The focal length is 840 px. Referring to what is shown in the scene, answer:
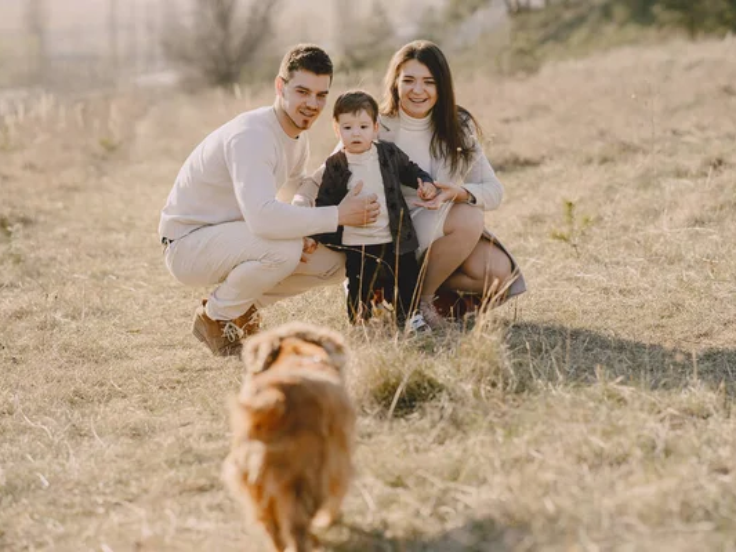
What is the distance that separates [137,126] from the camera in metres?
19.4

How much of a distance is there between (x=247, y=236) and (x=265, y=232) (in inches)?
7.1

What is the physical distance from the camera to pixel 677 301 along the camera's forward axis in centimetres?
492

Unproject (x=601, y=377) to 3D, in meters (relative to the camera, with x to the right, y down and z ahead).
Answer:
(1.02, 0.44, 3.64)

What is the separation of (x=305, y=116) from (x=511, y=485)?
7.63 feet

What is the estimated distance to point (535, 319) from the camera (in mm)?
4863

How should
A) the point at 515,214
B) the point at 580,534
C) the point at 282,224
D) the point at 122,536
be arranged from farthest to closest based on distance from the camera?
the point at 515,214 → the point at 282,224 → the point at 122,536 → the point at 580,534

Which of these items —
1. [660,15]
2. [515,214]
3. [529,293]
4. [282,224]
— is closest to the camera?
[282,224]

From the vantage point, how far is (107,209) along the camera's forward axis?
9.33 m

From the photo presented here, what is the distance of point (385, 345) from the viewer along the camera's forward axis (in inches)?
154

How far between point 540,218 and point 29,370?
168 inches

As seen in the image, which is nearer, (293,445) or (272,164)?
(293,445)

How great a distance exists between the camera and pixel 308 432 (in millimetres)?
2434

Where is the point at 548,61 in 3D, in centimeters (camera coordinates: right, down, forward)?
(399, -474, 1847)

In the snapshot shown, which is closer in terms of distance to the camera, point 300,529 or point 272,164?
point 300,529

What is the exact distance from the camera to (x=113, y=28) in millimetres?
52481

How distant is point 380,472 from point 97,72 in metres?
41.0

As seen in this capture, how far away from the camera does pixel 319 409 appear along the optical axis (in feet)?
8.13

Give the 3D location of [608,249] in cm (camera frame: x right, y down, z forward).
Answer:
(172, -19, 600)

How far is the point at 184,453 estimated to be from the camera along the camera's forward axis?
343cm

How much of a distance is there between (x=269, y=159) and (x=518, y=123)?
24.3 feet

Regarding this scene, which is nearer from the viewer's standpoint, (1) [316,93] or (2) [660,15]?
(1) [316,93]

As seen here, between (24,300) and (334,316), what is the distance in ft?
7.74
